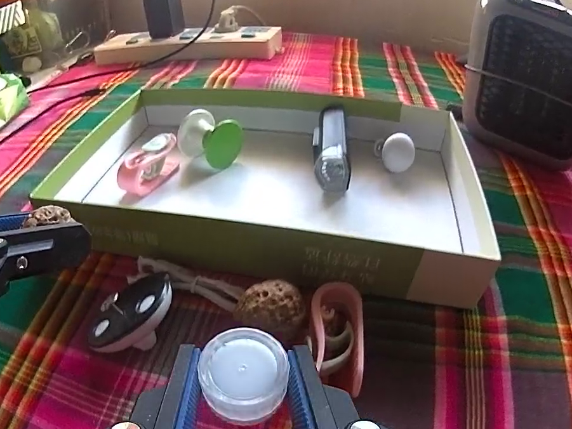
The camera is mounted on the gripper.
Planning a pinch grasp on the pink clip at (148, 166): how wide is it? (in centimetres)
Around 2.7 centimeters
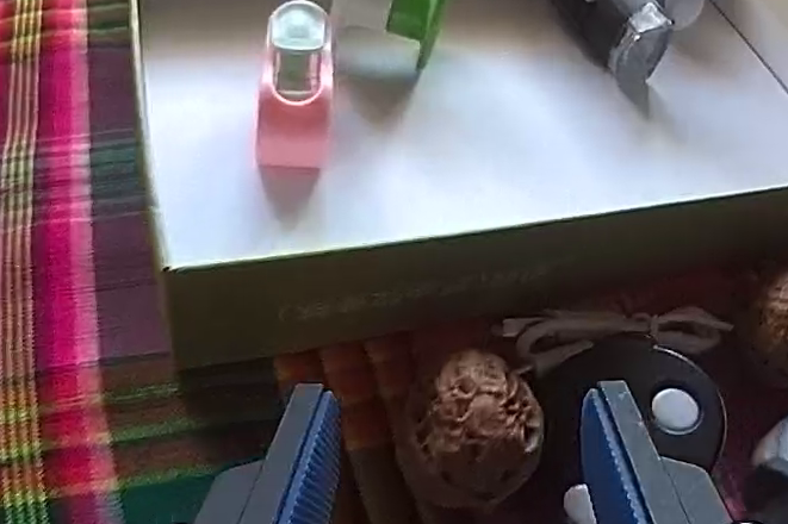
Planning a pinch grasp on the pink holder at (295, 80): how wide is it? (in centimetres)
Around 1.7 centimeters
